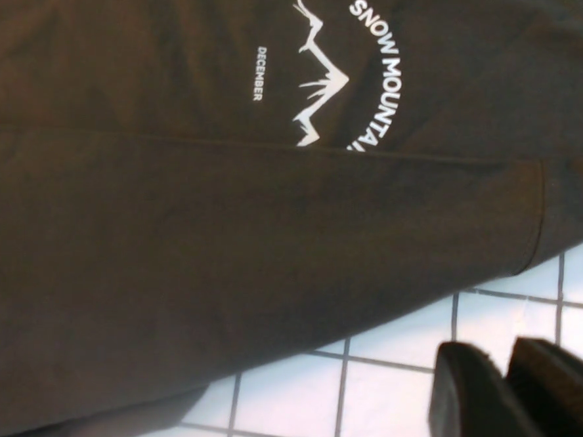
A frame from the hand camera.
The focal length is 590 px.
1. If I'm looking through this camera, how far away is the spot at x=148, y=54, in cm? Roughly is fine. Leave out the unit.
31
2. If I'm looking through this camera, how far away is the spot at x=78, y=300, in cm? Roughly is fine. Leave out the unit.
28
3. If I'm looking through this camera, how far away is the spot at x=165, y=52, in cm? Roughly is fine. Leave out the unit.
31
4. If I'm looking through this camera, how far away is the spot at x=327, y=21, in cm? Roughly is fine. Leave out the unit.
31
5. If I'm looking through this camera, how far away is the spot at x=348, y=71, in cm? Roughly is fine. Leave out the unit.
31
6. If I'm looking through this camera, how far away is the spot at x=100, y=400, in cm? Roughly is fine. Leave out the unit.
27
